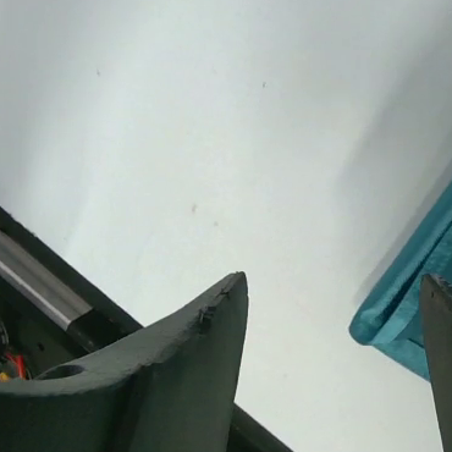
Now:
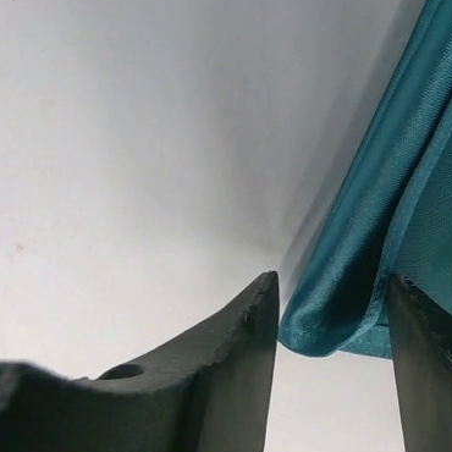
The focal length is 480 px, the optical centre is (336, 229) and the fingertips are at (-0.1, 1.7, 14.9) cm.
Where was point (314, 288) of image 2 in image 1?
[380, 298]
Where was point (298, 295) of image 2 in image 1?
[367, 300]
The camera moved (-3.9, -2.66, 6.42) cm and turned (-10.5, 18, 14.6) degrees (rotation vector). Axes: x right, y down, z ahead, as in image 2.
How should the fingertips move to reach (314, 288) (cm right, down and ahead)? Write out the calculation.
Same point in image 1: (380, 298)
Lens distortion: small
Without the rotation = (380, 298) rotated by (10.5, -18, -14.6) degrees = (234, 216)
Disparity in x = 234 − 314 = -80 px
Pixels from centre = 234 − 336 = -102 px
Depth = (focal length × move right − pixels from centre × move ahead) / disparity = (480 × (-3.9) − (-102) × 6.42) / (-80) = (-1872 − (-654.84)) / (-80) = -1217.16 / (-80) = 15.2 cm
Right of the camera = (x − centre x) × depth / focal length = (314 − 336) × 15.2 / 480 = -0.7 cm
Down from the camera = (y − centre y) × depth / focal length = (288 − 229) × 15.2 / 480 = 1.9 cm
Offset = (right, down, depth) − fingertips = (-0.7, 1.9, 15.2) − (-0.1, 1.7, 14.9) = (-0.6, 0.2, 0.3) cm
Would closing now pinch that exact spot? yes
